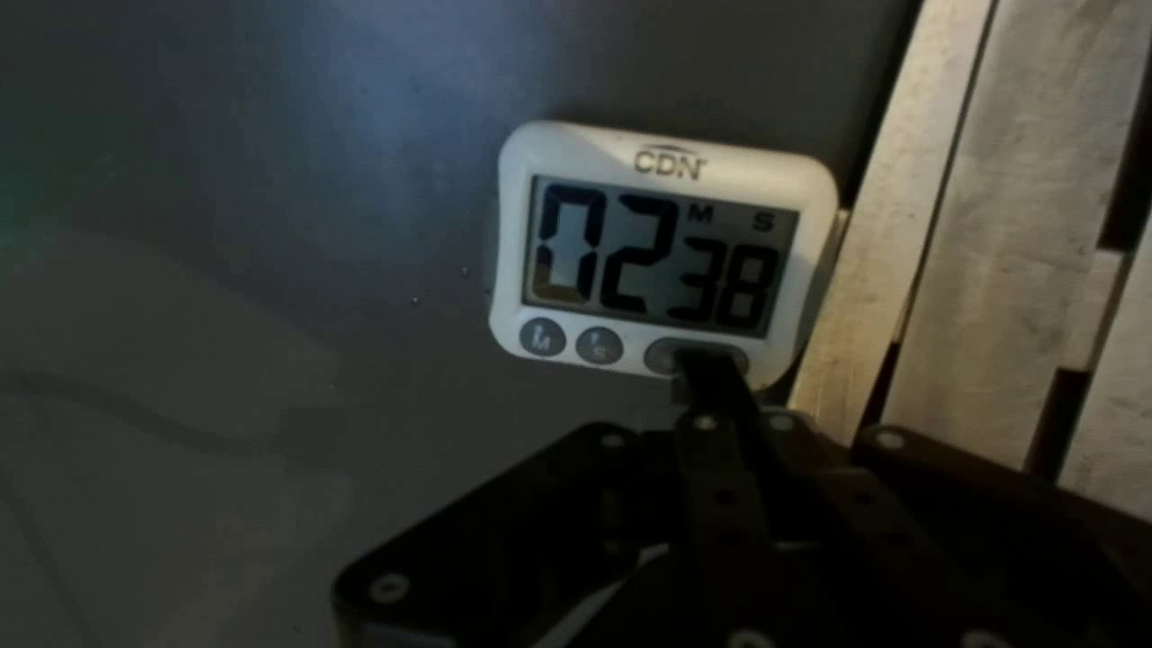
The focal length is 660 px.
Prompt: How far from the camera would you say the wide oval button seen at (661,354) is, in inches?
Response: 6.7

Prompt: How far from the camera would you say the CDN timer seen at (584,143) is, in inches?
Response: 6.0

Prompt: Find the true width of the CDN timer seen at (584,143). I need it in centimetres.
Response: 7.7

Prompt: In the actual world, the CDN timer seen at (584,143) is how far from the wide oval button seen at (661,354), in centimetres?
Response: 5.6

